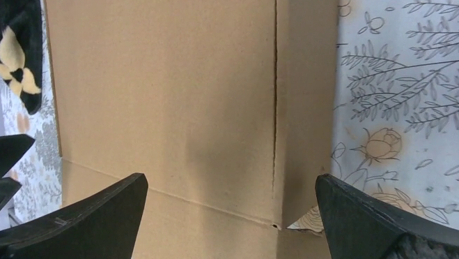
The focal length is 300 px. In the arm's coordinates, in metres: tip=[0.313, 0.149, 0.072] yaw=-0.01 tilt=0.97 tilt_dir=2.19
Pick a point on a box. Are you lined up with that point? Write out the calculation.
Box: at (193, 52)
Where the gripper would land, going straight down: (238, 177)
Gap right in the image ≈ -0.032 m
Gap up in the image ≈ 0.066 m
Image right, in the arm's axes = (cos(yaw), sin(yaw)) = (cos(-0.01), sin(-0.01)) = (1.000, -0.010)
Image up, in the arm's axes = (-sin(yaw), cos(yaw)) = (0.010, 1.000)
Move = gap right × image right + gap up × image up = -0.032 × (1.000, -0.010) + 0.066 × (0.010, 1.000) = (-0.031, 0.066) m
New position = tip + move = (0.313, 0.149) + (-0.031, 0.066) = (0.282, 0.215) m
Distance to move = √((-0.031)² + 0.066²) = 0.073 m
Lined up (within 0.02 m)? 0.073 ≥ 0.02, so no
